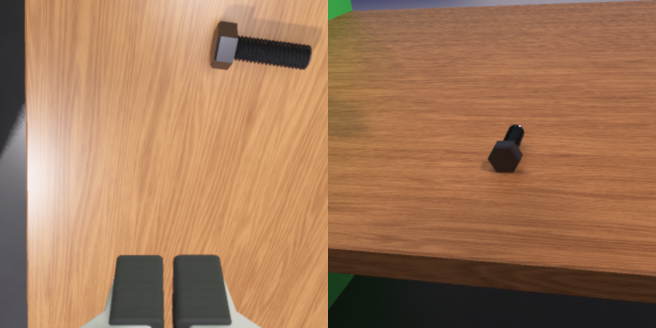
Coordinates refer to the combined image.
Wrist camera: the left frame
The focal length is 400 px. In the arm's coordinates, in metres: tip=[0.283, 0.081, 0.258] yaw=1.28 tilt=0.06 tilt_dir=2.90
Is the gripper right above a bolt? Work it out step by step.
Bolt: pixel (255, 50)
Where the gripper would land: (161, 49)
Error right in the picture: about 0.073 m
Error up in the picture: about 0.003 m
Picture right, in the arm's axes = (cos(yaw), sin(yaw)) = (cos(1.28), sin(1.28)) = (0.287, 0.958)
Picture up, in the arm's axes = (-sin(yaw), cos(yaw)) = (-0.958, 0.287)
Move = error right * picture right + error up * picture up = 0.073 * (0.287, 0.958) + 0.003 * (-0.958, 0.287) = (0.018, 0.071) m
Target = tip + move = (0.283, 0.081) + (0.018, 0.071) = (0.301, 0.152) m
Distance to move = sqrt(0.018^2 + 0.071^2) = 0.073 m
Lined up (within 0.02 m)? 0.073 >= 0.02, so no
